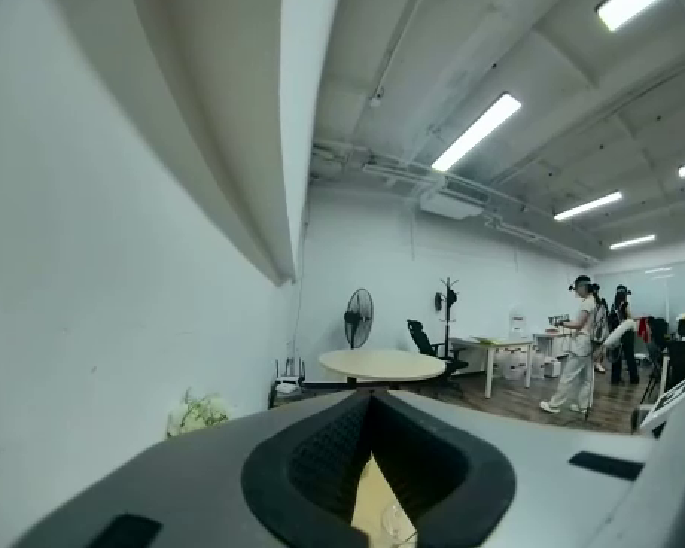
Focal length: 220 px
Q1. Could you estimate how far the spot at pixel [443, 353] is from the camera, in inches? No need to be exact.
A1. about 125 inches

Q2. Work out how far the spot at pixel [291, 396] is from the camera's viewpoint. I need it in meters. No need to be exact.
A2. about 1.89 meters

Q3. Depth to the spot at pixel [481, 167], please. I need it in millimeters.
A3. about 2915 millimeters

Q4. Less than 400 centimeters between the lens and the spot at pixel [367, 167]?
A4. yes

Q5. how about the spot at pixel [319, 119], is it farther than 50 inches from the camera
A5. yes

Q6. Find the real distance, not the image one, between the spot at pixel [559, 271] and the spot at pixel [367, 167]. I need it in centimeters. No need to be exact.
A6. about 537 centimeters

